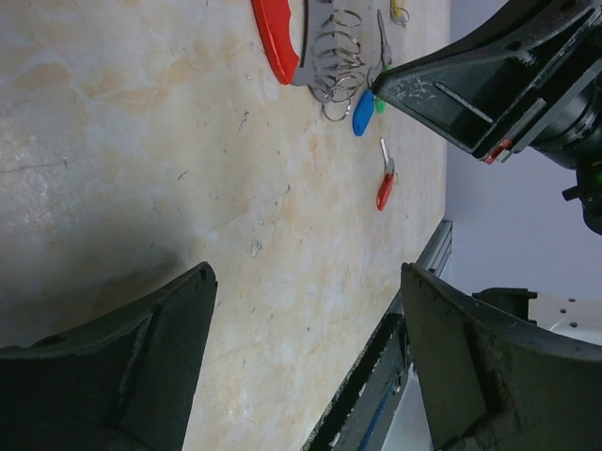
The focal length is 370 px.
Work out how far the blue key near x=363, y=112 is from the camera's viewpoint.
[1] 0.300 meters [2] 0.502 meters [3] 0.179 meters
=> 1
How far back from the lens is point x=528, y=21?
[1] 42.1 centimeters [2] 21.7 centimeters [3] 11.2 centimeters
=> 2
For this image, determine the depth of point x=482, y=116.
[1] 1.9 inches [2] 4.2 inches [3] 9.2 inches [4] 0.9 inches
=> 3
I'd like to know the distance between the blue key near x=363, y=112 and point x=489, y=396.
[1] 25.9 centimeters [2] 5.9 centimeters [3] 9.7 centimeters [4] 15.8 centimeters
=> 1
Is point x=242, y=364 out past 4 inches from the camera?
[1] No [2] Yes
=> 2
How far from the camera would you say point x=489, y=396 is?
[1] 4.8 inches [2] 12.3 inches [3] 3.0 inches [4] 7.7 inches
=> 3
